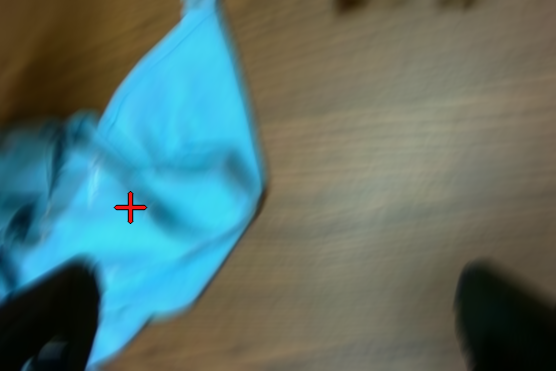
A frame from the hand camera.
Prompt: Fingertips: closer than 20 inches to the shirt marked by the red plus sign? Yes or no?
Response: yes

